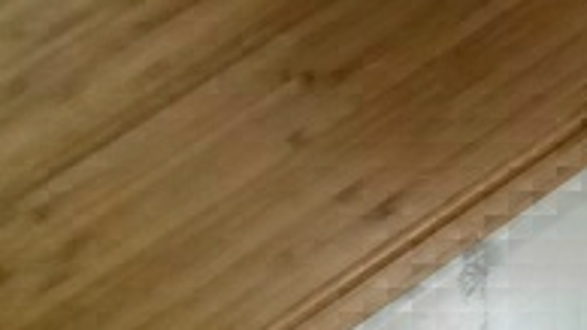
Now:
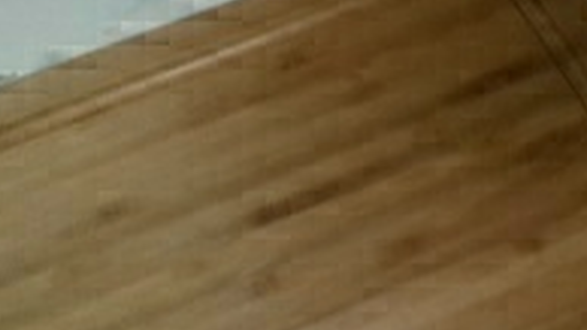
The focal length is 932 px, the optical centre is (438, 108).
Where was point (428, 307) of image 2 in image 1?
out of view
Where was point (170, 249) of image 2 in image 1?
out of view
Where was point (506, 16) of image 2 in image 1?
out of view
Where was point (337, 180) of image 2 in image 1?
out of view
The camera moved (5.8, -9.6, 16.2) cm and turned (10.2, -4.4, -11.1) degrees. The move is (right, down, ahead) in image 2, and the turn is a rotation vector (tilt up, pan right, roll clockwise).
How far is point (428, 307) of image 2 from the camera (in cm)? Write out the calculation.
Match in image 1: out of view, so can't triangulate
Depth ≈ 31.1 cm
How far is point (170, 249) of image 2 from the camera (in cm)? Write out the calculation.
Match in image 1: out of view, so can't triangulate
Depth ≈ 32.0 cm
